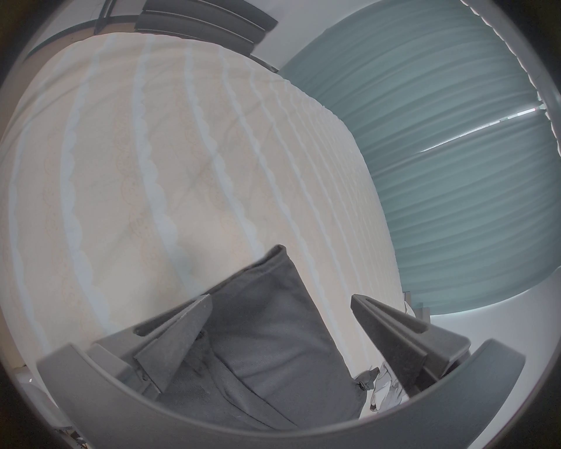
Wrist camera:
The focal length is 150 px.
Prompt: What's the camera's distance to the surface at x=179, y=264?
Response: 11.2 cm from the camera.

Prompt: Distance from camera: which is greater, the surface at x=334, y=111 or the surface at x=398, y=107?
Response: The surface at x=334, y=111 is the farther one.

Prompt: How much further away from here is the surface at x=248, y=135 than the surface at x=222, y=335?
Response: 9.6 cm behind.

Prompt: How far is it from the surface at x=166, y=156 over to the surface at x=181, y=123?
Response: Roughly 5.3 cm.

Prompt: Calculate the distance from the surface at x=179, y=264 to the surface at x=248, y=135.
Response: It comes to 20.1 cm.

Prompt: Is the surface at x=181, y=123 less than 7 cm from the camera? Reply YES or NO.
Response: NO

